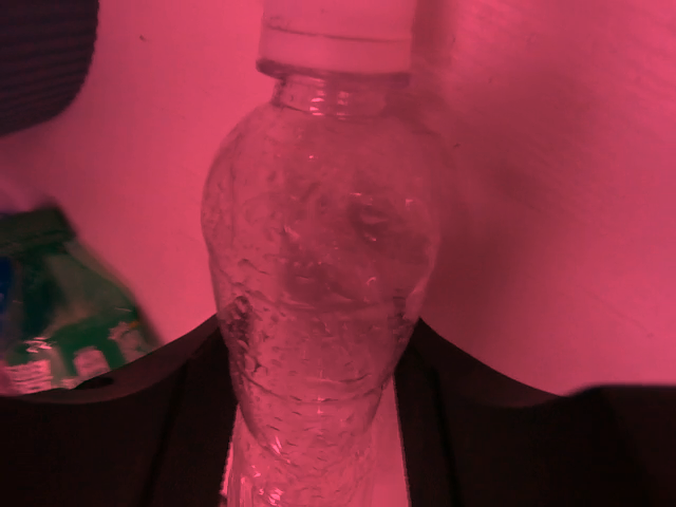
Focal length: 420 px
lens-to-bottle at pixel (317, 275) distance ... 93 millimetres
